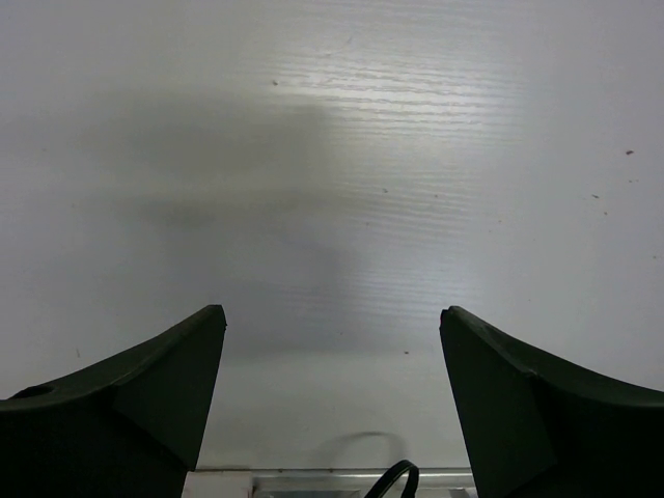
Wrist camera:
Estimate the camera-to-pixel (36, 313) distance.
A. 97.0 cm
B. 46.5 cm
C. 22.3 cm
C
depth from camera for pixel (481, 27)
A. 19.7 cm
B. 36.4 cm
A
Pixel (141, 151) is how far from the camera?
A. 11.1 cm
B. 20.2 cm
B
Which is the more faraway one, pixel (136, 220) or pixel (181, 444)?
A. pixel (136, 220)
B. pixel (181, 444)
A
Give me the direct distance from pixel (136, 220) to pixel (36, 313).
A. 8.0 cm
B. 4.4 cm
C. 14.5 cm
A
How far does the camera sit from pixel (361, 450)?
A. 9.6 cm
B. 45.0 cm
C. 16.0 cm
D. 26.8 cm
D
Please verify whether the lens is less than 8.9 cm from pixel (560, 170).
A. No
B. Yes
A
